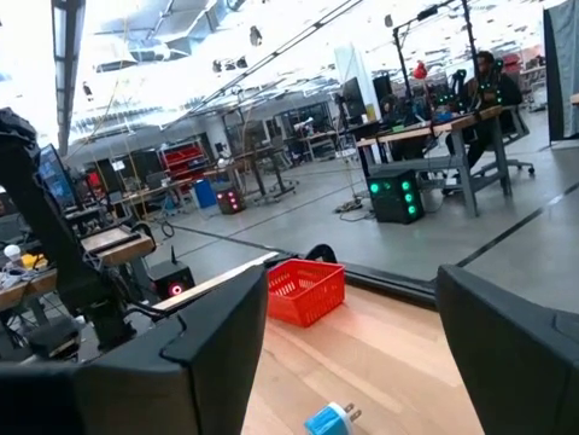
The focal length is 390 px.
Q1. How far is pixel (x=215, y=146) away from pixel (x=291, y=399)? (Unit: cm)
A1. Roughly 522.5 cm in a straight line.

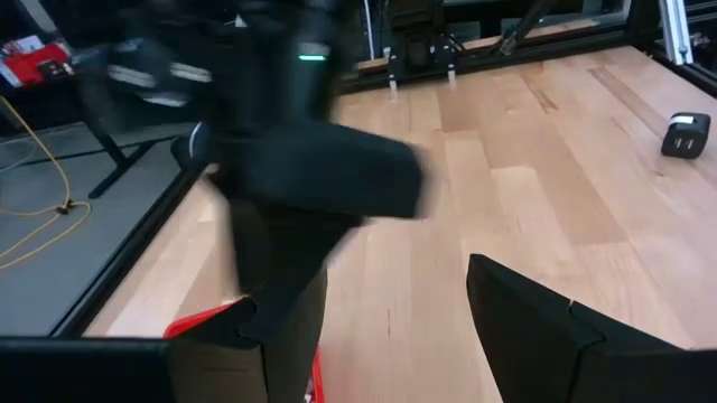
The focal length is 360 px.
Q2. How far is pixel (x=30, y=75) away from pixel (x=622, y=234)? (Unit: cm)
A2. Roughly 287.2 cm in a straight line.

